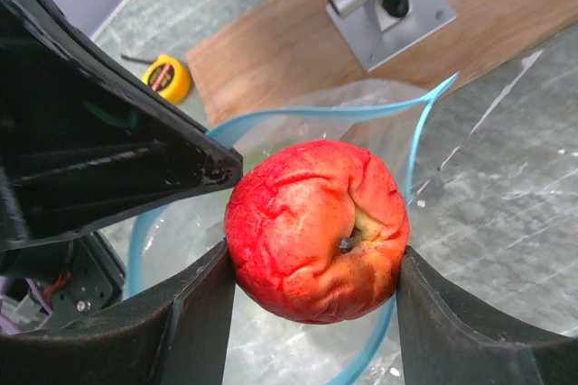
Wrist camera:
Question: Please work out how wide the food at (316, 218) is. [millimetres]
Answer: 60 millimetres

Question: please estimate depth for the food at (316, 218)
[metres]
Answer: 0.118 metres from the camera.

